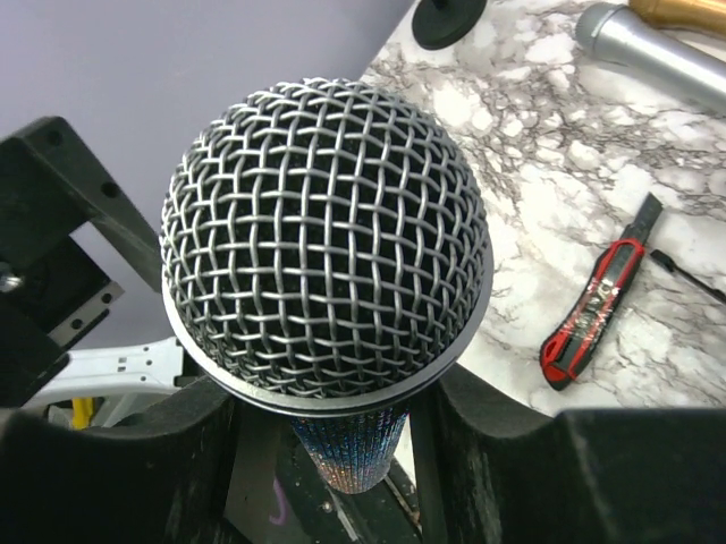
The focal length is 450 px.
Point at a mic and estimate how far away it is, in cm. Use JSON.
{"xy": [326, 248], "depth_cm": 6.7}
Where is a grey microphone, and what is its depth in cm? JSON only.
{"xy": [610, 33], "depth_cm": 41.8}
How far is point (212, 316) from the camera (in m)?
0.072
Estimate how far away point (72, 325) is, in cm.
24.0
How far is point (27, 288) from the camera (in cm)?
22.5
